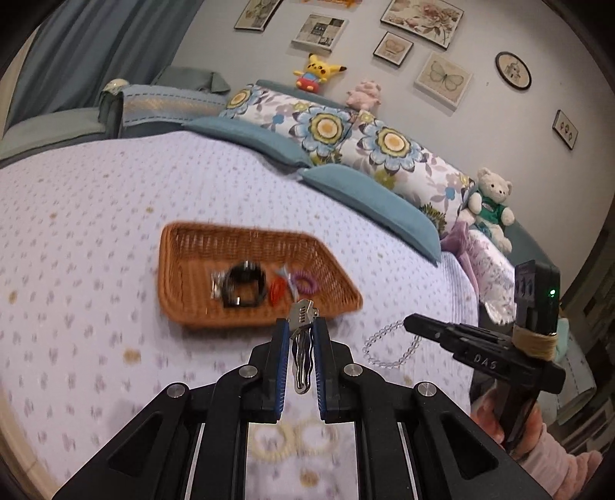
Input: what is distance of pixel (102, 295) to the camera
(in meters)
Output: 0.226 meters.
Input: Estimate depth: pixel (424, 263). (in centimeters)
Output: 77.2 centimeters.
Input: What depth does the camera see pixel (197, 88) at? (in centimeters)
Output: 128.5 centimeters.
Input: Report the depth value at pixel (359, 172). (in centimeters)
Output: 92.9 centimeters.
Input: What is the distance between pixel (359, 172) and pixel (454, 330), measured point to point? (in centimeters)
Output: 88.1 centimeters.
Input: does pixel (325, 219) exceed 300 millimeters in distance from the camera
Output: Yes.
